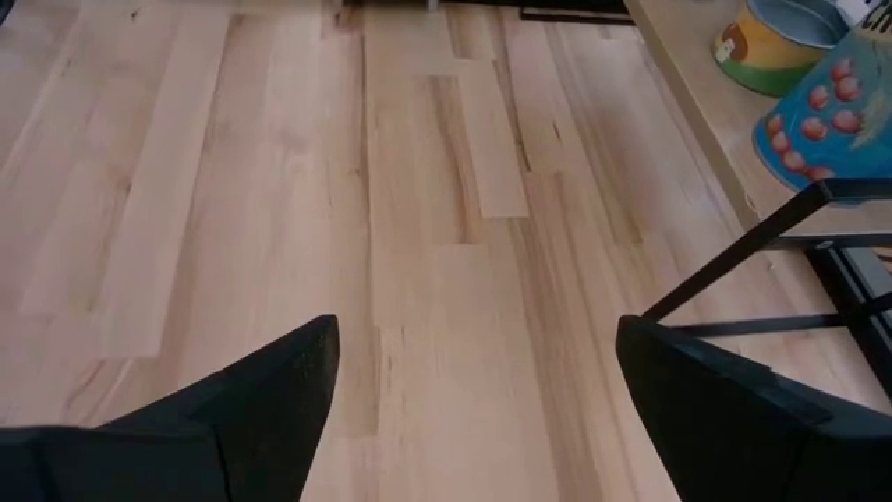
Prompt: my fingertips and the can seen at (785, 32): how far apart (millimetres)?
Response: 269 millimeters

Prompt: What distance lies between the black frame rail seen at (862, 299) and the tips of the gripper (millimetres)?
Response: 419 millimeters

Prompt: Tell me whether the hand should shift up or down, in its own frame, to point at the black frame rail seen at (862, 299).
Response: down

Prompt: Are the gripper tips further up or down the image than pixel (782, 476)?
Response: up

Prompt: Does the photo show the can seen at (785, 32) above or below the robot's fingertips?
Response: above

